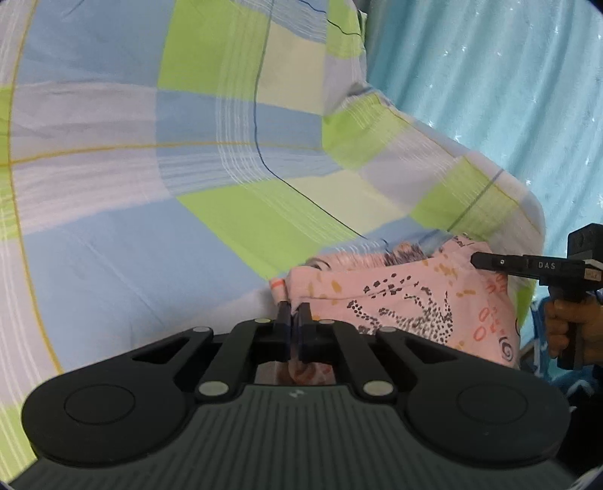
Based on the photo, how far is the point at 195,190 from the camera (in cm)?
30.7

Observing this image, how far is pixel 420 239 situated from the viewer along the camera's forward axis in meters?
0.397

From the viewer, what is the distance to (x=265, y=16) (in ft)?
1.058

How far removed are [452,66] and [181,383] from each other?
2.657 feet

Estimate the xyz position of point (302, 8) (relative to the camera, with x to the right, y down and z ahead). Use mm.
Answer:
(4, -416, 367)

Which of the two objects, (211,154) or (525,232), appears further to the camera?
(525,232)

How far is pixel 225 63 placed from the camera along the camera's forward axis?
1.048 ft

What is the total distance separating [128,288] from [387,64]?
79.8 cm

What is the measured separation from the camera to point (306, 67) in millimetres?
441

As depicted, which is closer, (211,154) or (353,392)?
(353,392)

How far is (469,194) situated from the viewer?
1.483ft

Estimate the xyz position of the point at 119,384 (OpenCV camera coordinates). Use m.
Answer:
(-0.046, 0.036, 0.054)

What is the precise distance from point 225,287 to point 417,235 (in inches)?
12.26

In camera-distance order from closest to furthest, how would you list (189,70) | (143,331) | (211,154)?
(143,331) < (189,70) < (211,154)

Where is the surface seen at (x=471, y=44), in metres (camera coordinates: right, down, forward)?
(0.447, -0.517, 0.485)

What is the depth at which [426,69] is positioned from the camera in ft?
1.907

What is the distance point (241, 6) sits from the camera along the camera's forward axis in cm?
28.1

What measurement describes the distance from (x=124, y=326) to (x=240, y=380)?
126 millimetres

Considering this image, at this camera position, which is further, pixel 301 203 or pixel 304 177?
pixel 304 177

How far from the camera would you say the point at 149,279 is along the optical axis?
18.6 centimetres

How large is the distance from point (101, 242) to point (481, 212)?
1.861 ft

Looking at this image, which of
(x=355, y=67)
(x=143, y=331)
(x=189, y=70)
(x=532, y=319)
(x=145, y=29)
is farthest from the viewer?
(x=532, y=319)

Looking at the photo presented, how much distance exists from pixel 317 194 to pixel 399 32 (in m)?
0.598
